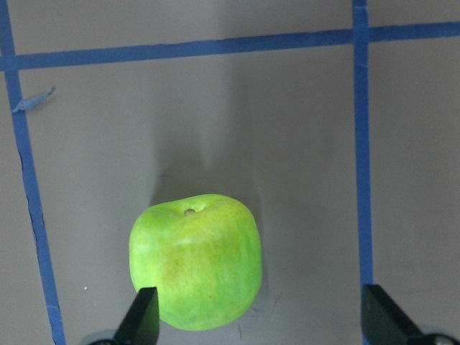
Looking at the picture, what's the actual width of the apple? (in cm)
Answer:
8.1 cm
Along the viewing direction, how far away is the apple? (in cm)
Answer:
18.7 cm
